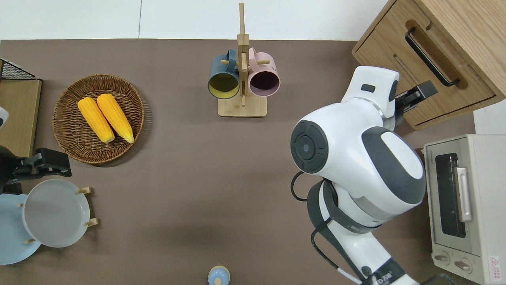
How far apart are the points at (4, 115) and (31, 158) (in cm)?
9.1
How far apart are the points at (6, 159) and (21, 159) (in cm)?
3.0
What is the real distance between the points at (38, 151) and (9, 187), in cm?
13.2
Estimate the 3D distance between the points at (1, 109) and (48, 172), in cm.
14.3
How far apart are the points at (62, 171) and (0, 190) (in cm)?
8.7
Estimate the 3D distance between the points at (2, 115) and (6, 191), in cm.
19.6
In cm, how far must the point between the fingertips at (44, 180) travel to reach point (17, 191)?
4.4
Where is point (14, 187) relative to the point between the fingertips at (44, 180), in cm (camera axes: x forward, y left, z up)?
-1.9, 4.0, -1.0
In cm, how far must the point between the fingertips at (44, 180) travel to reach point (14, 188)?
4.5
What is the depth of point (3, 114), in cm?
36.1
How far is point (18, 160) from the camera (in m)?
0.416
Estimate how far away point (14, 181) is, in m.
0.430
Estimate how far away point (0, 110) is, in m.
0.358
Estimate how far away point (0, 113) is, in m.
0.358
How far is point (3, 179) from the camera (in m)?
0.394
